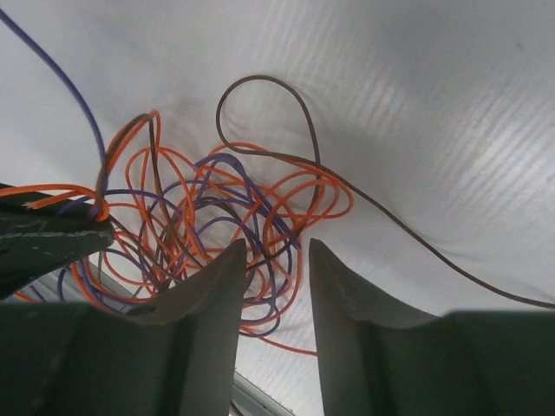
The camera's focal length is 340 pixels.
What's the distance between the surface at (362, 44) and the surface at (120, 61) in millimeters? 126mm
What's the distance between the surface at (94, 195) and the surface at (400, 33) in millimeters? 139mm
What's the distance between the surface at (501, 248) and the surface at (309, 103) in millimeters? 104mm
